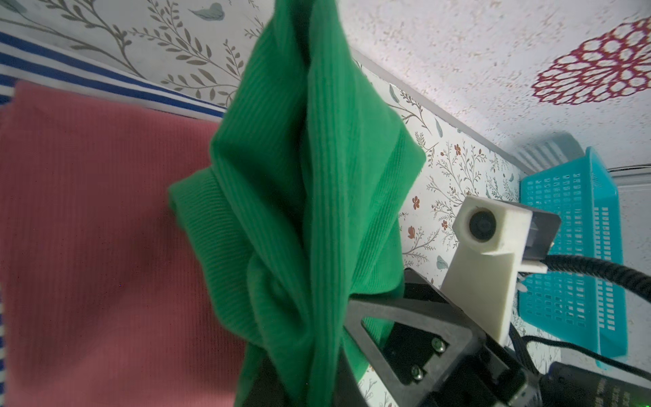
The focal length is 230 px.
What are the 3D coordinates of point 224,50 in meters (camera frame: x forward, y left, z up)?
(0.190, 0.069, 0.118)

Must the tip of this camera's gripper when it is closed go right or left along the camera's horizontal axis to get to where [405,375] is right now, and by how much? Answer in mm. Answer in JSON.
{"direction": "right", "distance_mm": 57}

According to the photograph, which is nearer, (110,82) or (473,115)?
(110,82)

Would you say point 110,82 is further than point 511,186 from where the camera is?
No

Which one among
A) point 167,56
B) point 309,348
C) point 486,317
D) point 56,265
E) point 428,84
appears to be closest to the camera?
point 309,348

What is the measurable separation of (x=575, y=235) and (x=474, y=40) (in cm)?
37.4

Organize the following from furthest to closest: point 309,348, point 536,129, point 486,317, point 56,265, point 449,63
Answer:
point 536,129, point 449,63, point 486,317, point 56,265, point 309,348

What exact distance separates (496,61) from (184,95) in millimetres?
372

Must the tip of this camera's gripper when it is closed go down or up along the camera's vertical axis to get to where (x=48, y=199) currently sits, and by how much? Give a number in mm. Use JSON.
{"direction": "up", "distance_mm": 52}

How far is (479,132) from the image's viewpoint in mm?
403

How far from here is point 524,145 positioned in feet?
1.58

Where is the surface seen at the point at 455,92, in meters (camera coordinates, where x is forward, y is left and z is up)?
(0.345, -0.224, 0.155)

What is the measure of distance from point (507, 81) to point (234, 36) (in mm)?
376

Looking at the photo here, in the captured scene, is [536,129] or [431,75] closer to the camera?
[431,75]

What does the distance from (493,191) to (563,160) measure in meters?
0.26

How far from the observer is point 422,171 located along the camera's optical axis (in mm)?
314

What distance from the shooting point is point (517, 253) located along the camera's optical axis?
0.13 m

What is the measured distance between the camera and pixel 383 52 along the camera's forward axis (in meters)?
0.29

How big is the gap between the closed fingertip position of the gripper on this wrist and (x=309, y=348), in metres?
0.04

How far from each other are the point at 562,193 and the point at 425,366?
51.1 cm

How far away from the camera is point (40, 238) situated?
106 mm

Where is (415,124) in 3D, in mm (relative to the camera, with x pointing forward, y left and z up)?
(314, -149, 100)

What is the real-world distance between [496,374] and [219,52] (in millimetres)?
271

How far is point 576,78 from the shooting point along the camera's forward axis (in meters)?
0.31

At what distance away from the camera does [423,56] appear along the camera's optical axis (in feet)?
0.96

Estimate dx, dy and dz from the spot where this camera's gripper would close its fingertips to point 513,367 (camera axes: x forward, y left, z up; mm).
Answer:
(24, -108, -30)

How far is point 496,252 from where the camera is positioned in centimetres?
12.9
